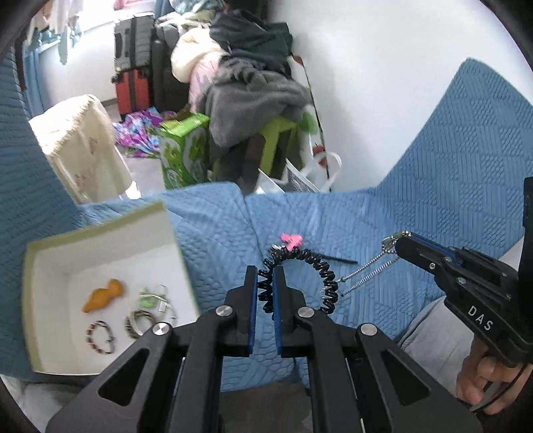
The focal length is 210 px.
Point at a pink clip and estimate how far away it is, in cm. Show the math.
Position in the image: (291, 240)
Opposite edges: (282, 241), (302, 243)
Apparent span = sqrt((302 - 282)^2 + (243 - 241)^2) = 20 px
Actual span ≈ 3.5 cm
Distance = focal length * actual span / apparent span = 210 * 3.5 / 20 = 36.8 cm
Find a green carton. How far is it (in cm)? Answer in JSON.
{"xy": [183, 156], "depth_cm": 66.1}
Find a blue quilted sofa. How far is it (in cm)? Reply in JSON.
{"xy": [416, 213], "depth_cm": 39.3}
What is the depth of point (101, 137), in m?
0.458
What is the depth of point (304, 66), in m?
0.743
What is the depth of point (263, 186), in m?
0.639
